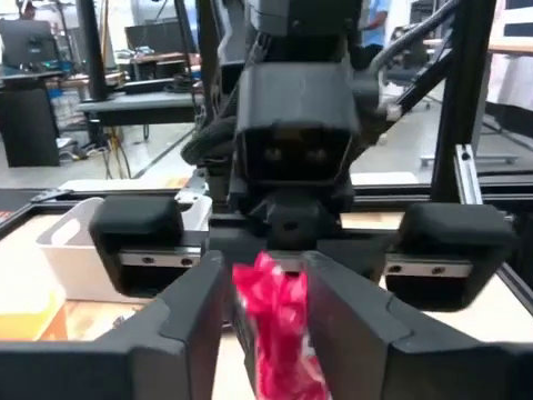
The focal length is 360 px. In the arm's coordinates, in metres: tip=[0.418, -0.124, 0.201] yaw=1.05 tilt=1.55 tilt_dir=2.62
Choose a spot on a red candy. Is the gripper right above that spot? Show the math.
Red candy: pixel (274, 322)
Going straight down, the gripper lands at: (264, 279)
Error right in the picture ≈ 0.002 m
Error up in the picture ≈ -0.012 m
Picture right, in the arm's axes = (cos(yaw), sin(yaw)) = (cos(1.05), sin(1.05)) = (0.498, 0.867)
Picture up, in the arm's axes = (-sin(yaw), cos(yaw)) = (-0.867, 0.498)
Move = error right · picture right + error up · picture up = 0.002 · (0.498, 0.867) + (-0.012) · (-0.867, 0.498) = (0.011, -0.004) m
Goal = tip + move = (0.418, -0.124) + (0.011, -0.004) = (0.429, -0.128) m
Distance to move = √(0.011² + (-0.004)²) = 0.012 m
Lined up (within 0.02 m)? 0.012 < 0.02, so yes
